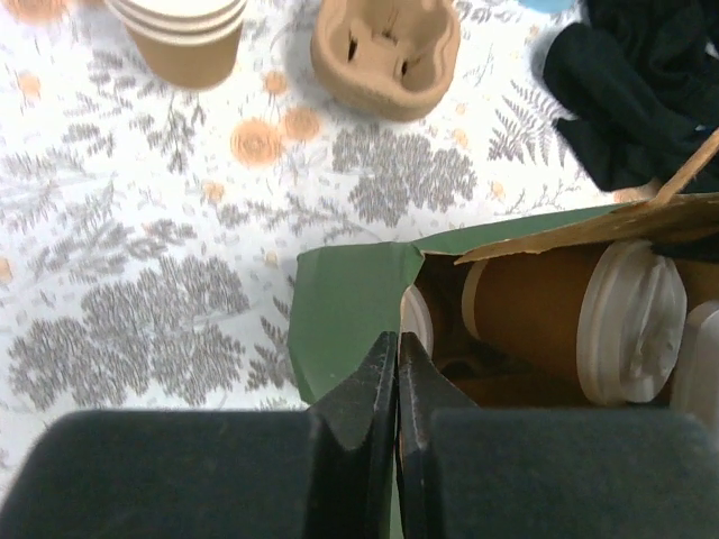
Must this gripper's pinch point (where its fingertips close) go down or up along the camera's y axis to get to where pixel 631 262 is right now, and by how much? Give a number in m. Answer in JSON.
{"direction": "up", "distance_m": 0.024}

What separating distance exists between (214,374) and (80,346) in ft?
0.291

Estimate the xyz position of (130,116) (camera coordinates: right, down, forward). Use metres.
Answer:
(-0.169, -0.114, 0.376)

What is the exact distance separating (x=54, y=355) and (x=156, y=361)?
6.3 cm

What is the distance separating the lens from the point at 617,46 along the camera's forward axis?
1.434 ft

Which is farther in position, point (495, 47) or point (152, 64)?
point (495, 47)

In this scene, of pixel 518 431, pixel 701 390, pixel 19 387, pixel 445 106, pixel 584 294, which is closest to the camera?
pixel 518 431

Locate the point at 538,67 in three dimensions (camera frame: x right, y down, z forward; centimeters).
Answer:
(18.0, -20.2, 46.9)

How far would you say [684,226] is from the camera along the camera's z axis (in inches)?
6.95

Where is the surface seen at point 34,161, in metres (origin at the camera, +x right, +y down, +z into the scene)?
(-0.225, -0.075, 0.357)

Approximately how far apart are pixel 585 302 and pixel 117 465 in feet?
0.729

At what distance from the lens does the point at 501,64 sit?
0.460 meters

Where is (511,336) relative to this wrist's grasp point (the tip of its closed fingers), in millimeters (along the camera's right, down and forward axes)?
(73, 17, 116)

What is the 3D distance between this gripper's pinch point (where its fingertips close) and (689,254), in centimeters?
13.8

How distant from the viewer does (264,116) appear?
1.308ft

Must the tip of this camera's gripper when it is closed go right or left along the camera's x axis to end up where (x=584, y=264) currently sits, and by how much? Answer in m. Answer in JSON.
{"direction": "right", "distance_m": 0.098}

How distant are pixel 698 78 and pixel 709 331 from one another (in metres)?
0.439

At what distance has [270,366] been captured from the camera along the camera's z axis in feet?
1.211

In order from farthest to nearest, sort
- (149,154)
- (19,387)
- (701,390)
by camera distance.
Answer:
1. (149,154)
2. (19,387)
3. (701,390)

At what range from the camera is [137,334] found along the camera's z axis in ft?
1.160

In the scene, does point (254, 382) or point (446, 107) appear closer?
point (254, 382)

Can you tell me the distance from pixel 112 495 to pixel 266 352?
1.134 feet

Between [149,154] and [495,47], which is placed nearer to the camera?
[149,154]

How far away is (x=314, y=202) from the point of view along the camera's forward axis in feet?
1.301

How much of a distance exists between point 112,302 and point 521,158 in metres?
0.363

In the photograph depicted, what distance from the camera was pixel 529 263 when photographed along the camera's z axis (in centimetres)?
25.7

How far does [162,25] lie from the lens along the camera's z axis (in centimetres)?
28.4
